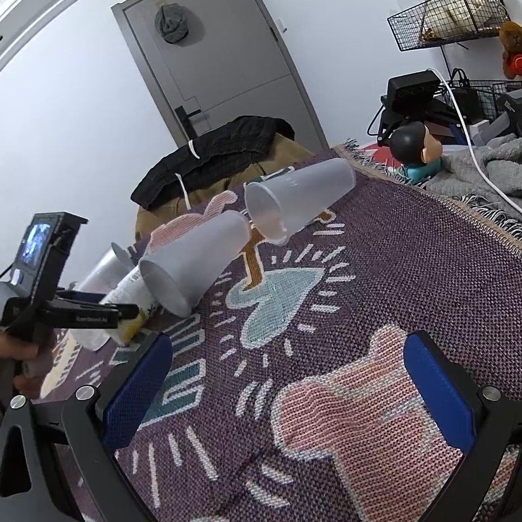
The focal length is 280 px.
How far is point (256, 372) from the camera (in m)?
0.207
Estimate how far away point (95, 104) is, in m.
1.278
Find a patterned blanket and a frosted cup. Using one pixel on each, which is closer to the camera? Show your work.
Patterned blanket: at (288, 415), depth ≈ 16.4 cm
Frosted cup: at (283, 204), depth ≈ 31.2 cm
Comparison: 16.4 < 31.2
Closer: patterned blanket
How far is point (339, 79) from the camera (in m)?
1.141
